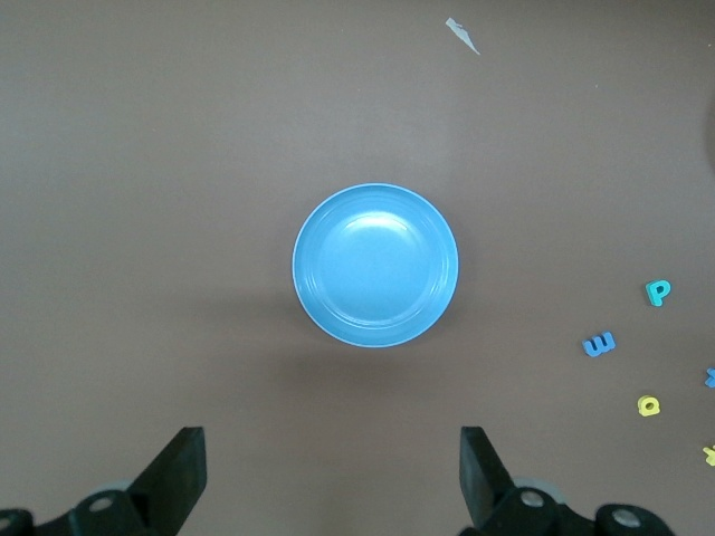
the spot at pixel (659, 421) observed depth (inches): 22.6
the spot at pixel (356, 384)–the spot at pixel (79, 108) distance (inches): 18.6
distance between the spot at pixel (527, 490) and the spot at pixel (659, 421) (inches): 23.9
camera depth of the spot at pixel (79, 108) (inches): 19.9
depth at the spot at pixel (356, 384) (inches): 22.0
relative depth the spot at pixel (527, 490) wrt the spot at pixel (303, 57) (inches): -15.6
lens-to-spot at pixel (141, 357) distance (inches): 21.6
